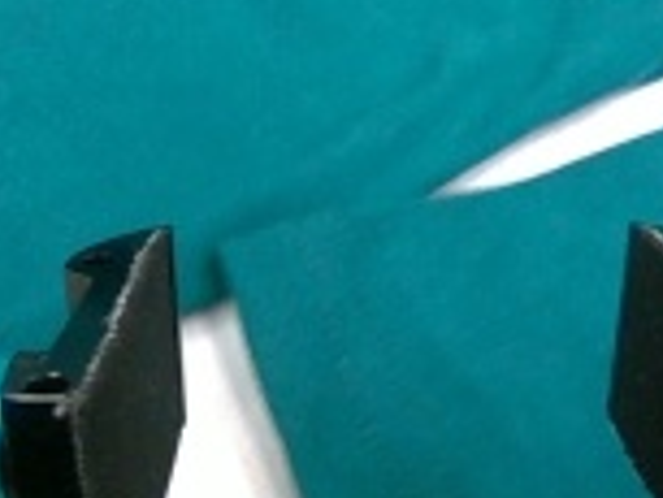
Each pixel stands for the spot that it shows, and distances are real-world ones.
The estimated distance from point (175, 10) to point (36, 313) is 6.7 centimeters.
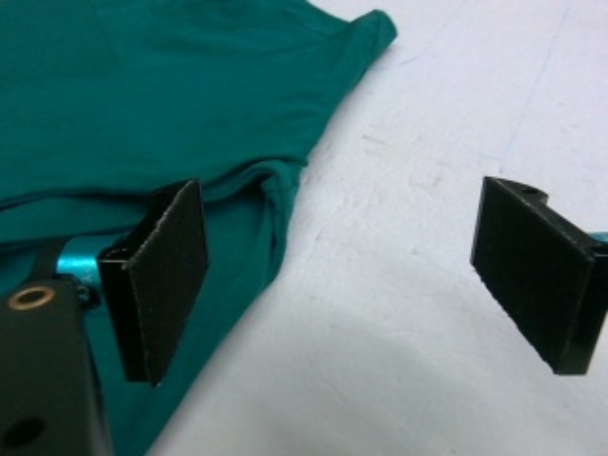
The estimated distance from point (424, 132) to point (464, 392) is 13.2 centimeters.
